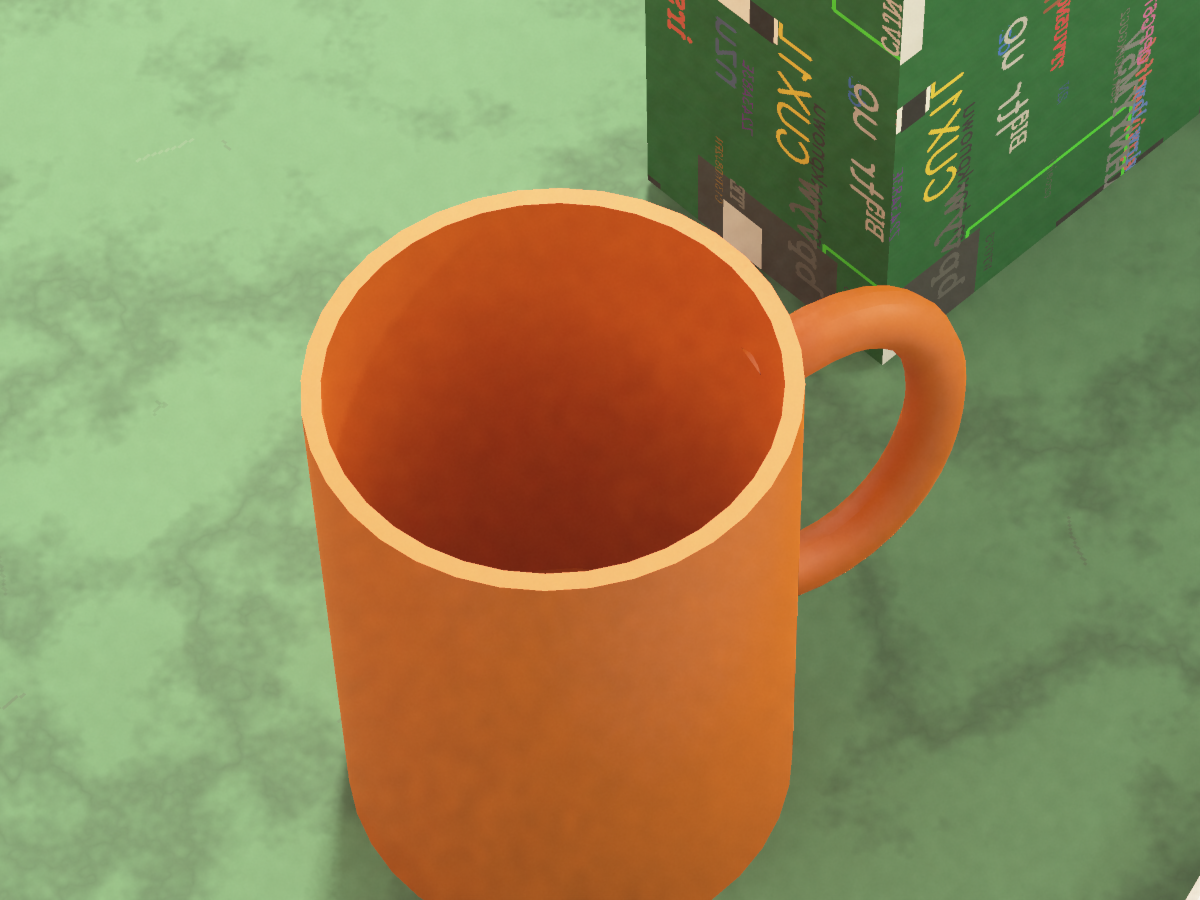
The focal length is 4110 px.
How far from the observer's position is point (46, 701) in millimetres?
706

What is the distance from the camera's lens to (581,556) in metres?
0.712

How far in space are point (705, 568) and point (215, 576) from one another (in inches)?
5.73

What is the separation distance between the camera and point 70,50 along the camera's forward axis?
0.794 m

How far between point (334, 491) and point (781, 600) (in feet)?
0.248

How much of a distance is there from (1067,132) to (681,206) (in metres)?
0.075

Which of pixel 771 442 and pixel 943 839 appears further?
pixel 943 839

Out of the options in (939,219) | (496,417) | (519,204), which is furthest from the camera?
(939,219)

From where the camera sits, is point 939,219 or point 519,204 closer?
point 519,204

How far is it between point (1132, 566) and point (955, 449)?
0.039 m

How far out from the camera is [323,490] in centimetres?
60.9

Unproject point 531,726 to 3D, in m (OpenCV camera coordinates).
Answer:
(-0.010, 0.042, 0.622)

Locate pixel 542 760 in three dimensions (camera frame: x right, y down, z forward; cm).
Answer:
(-0.9, 4.8, 63.0)

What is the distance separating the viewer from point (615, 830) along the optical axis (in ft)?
2.127

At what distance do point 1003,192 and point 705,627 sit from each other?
154mm

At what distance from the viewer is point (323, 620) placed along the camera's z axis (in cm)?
71.5

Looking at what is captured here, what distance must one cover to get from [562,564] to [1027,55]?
119 mm

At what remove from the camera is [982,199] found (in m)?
0.732

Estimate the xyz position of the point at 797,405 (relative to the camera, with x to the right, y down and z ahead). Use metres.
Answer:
(0.029, -0.007, 0.611)

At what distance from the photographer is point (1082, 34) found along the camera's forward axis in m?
0.721

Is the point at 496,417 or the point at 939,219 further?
the point at 939,219

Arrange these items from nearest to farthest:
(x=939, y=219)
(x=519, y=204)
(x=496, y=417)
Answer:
(x=519, y=204), (x=496, y=417), (x=939, y=219)

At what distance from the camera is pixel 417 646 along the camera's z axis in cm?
61.5
